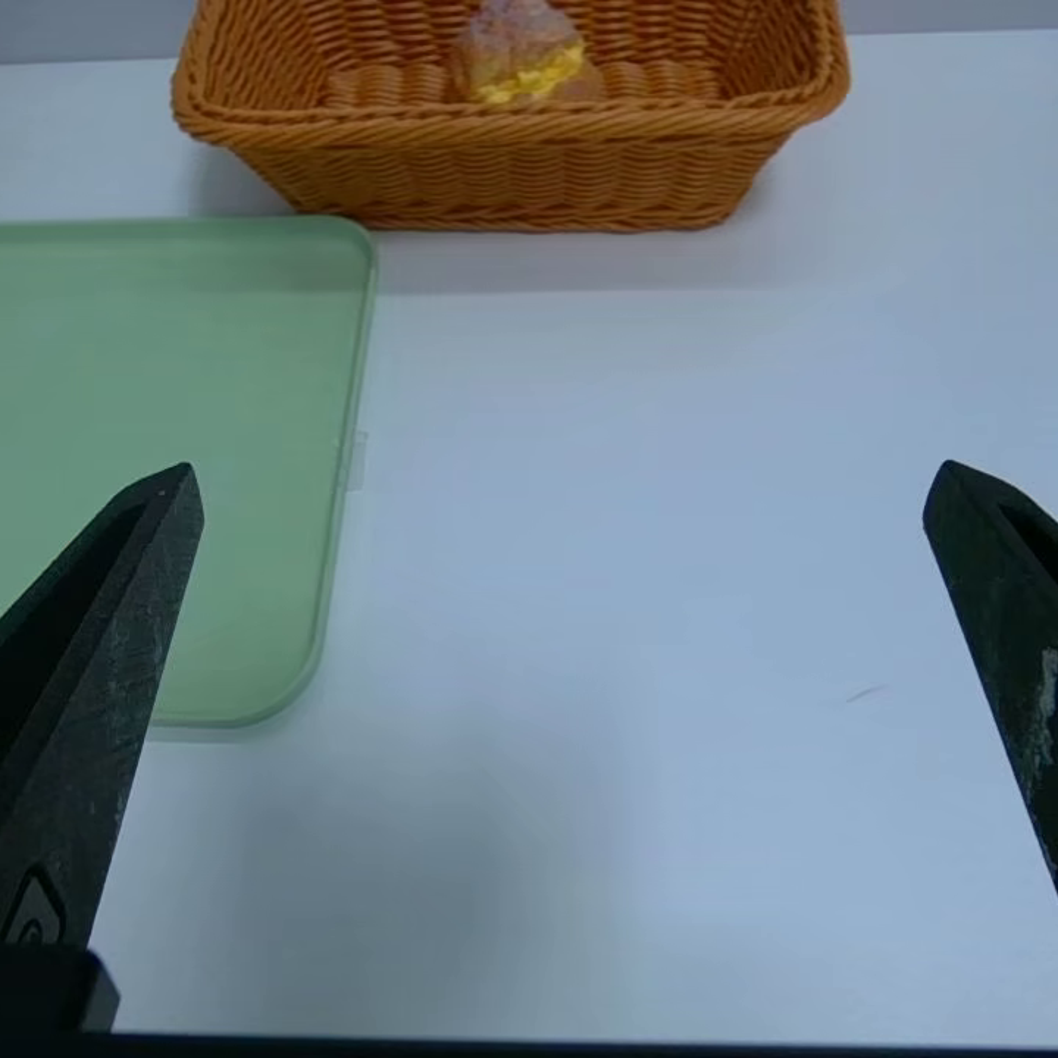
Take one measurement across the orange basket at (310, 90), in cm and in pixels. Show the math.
True size: about 27.0 cm
Edge pixels: (175, 115), (825, 115)
Size in the image = 825 - 175 = 650 px
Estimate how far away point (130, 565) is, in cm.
9.8
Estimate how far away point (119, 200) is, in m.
0.507
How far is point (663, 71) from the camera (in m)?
0.508
